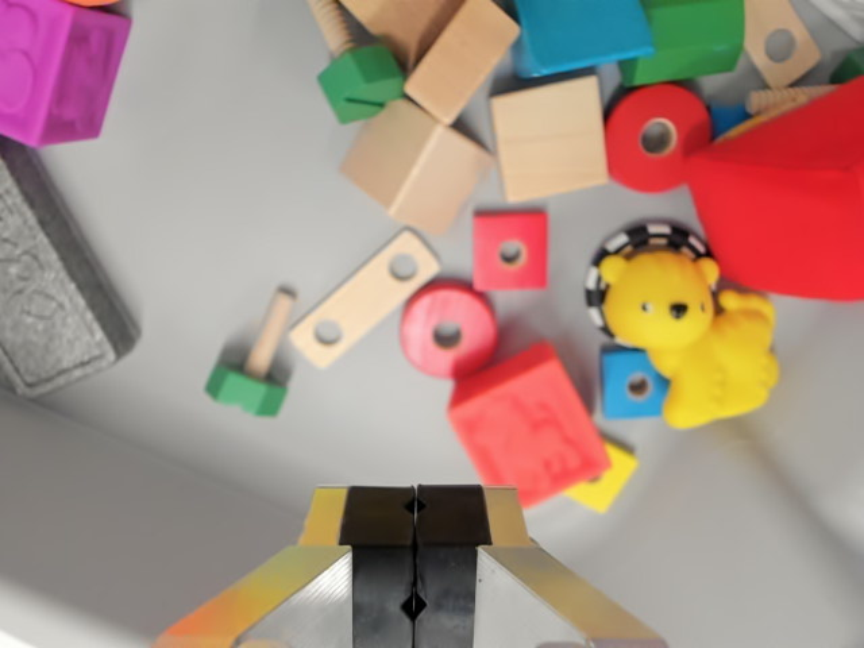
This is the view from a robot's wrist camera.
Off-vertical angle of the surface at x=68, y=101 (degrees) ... 1
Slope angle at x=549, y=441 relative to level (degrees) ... 11
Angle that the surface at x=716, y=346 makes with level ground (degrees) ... 24
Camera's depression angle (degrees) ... 73
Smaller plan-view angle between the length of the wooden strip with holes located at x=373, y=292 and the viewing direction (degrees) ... 48
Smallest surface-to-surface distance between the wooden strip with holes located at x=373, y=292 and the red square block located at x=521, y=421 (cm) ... 4.4
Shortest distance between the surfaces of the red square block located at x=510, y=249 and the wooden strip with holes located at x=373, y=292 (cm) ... 1.7
